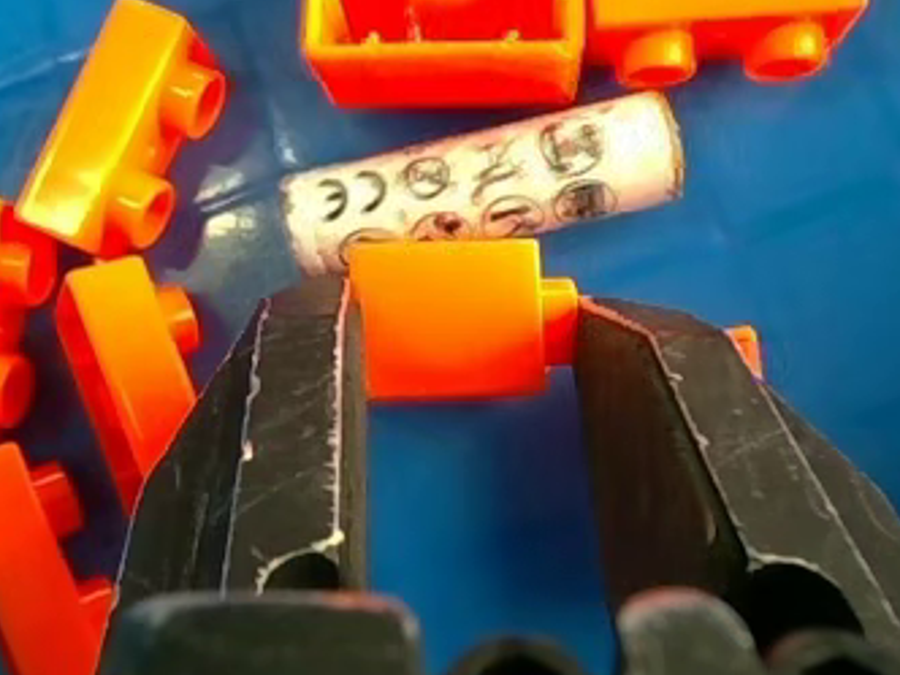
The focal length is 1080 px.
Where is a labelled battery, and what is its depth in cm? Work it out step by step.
Position in the image: (600, 161)
Edges: (287, 234), (678, 142)
Span in the image = √((678 − 287)² + (234 − 142)²) = 402 px
Real span ≈ 4.6 cm
Distance from the camera = focal length × real span / span in the image = 1080 × 4.6 / 402 = 12.4 cm
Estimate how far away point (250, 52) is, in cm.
14.2
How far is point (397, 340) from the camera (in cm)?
11.9
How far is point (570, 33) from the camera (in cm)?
11.5
